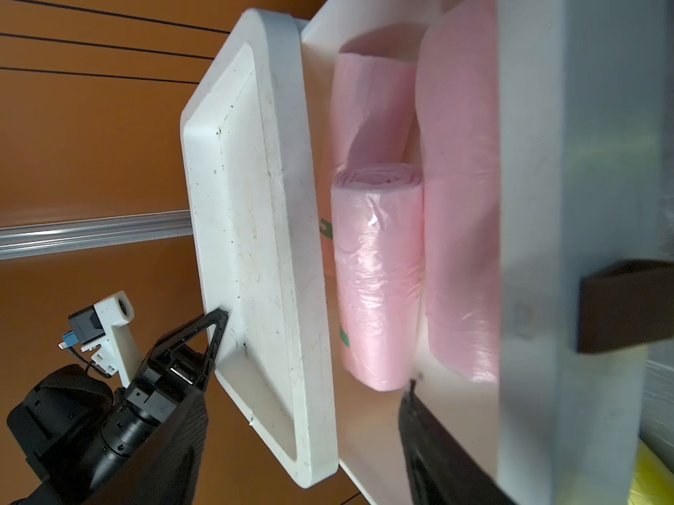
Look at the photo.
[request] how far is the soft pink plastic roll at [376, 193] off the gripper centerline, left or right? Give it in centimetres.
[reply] Right by 3 centimetres
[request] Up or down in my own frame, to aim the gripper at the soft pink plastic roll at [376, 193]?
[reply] Up
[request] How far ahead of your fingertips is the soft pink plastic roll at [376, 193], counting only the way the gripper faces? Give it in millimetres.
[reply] 65 millimetres
